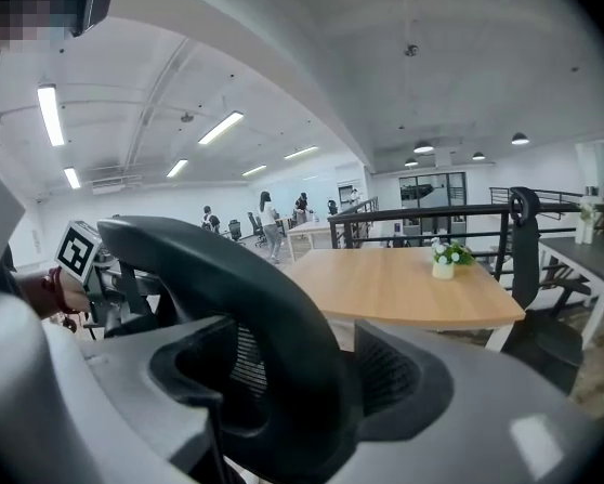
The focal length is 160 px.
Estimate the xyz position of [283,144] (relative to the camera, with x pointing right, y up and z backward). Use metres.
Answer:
(-0.704, 3.773, -5.715)

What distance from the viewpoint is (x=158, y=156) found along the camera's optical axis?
3677 millimetres

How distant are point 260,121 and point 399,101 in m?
3.74

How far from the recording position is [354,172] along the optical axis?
18.669 feet

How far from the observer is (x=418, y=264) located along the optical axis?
2.888 ft

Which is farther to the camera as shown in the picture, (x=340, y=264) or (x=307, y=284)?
(x=340, y=264)

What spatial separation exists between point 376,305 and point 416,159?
8.03 m

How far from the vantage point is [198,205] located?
5.34m

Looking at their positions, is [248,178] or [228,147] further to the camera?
[248,178]

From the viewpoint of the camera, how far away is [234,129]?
3.84 meters

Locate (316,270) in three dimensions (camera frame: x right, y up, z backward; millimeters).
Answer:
(98, -187, -1076)

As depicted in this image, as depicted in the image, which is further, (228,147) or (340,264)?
(228,147)

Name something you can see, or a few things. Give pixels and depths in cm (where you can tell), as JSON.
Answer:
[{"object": "small plant pot", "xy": [445, 261]}, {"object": "desk", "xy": [411, 287], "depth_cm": 69.4}]

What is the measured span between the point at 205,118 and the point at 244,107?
3.201 feet

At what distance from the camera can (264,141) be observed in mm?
5081

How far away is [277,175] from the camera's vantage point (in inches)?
274.44

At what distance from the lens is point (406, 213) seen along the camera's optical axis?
128.5 cm

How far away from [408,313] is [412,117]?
588.8 cm
